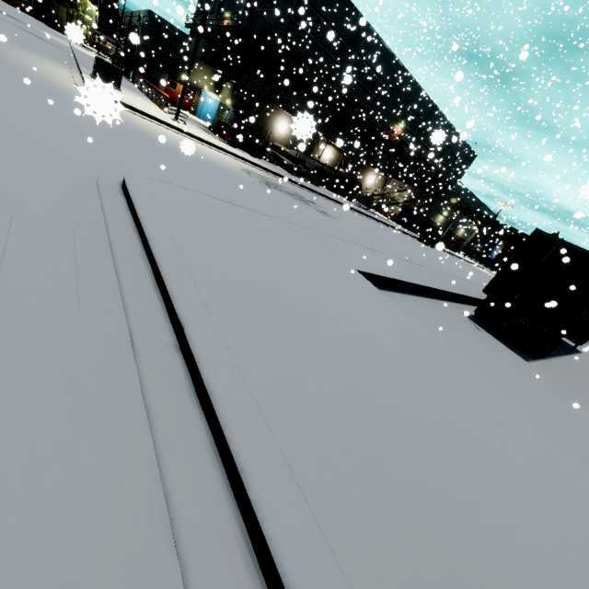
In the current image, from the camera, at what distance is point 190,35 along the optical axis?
4072cm

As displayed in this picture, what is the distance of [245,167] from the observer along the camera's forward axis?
17.5 meters

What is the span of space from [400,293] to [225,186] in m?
7.24

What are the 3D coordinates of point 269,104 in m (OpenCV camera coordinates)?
(-2.46, -18.48, 28.64)

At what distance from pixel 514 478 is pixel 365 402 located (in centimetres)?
196

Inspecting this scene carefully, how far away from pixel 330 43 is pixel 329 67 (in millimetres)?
1823

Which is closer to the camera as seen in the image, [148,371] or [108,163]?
[148,371]

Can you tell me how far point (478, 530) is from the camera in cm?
248

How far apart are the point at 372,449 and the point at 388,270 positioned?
8.21 m

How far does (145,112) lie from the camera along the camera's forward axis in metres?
15.1

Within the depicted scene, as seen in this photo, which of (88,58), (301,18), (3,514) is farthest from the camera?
(88,58)

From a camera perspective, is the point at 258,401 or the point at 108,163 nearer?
the point at 258,401

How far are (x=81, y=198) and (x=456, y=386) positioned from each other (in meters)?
6.71

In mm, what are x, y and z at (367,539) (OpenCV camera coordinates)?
(492, 1649, 1979)

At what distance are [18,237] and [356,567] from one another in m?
4.37

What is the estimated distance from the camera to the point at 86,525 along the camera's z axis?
1602 millimetres

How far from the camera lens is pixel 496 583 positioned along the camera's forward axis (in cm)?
215

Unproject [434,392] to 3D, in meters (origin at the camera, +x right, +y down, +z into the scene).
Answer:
(2.00, 1.39, 4.19)

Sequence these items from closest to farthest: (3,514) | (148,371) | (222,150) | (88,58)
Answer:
(3,514) → (148,371) → (222,150) → (88,58)

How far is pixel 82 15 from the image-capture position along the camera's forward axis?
63.3 meters

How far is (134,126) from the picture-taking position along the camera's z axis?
471 inches

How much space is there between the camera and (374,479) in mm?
2400

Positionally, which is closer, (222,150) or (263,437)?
(263,437)
